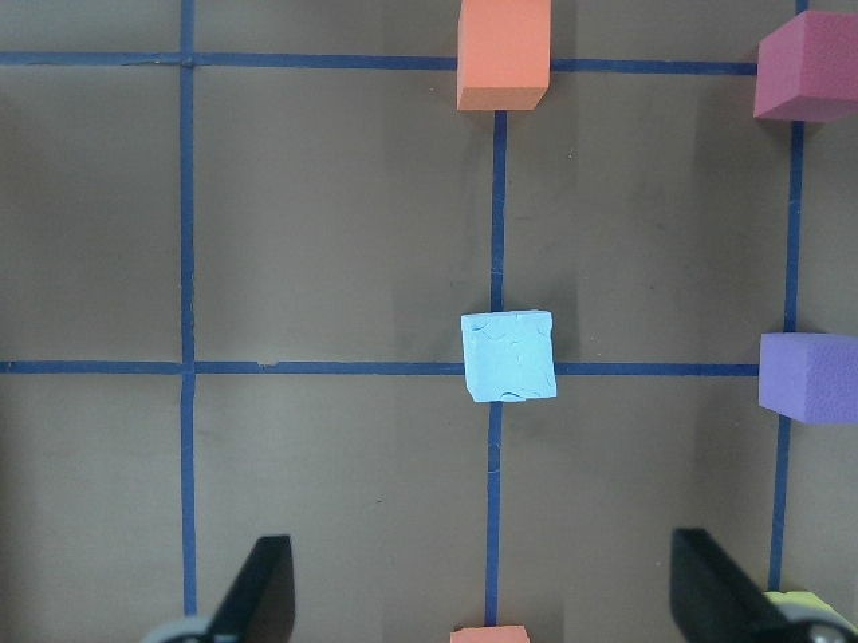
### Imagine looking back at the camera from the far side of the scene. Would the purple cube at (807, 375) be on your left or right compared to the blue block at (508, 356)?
Left

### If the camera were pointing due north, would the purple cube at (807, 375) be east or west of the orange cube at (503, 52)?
East

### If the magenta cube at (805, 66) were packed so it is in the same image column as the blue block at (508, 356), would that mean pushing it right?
No

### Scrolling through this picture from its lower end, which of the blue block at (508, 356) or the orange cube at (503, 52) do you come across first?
The blue block

